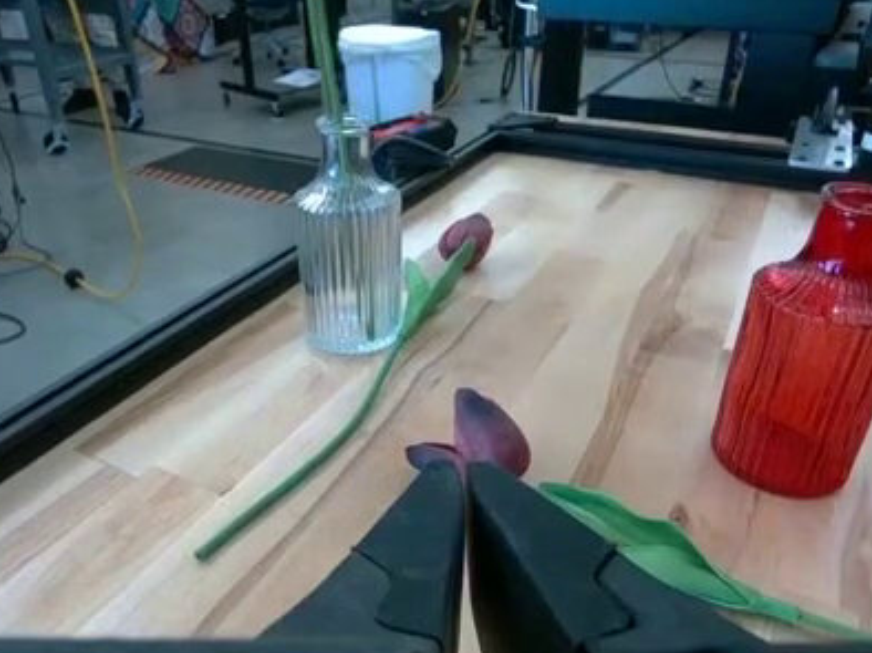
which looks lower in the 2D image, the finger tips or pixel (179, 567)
pixel (179, 567)
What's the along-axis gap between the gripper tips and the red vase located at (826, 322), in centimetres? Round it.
17 centimetres
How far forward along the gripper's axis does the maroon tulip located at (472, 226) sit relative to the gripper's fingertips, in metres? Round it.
0.41 metres
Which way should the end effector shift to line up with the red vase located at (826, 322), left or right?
right
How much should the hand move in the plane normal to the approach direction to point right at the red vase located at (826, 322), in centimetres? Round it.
right: 15 centimetres; down: 2 centimetres
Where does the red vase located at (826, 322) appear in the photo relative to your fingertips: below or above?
above
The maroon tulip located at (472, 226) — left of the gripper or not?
no
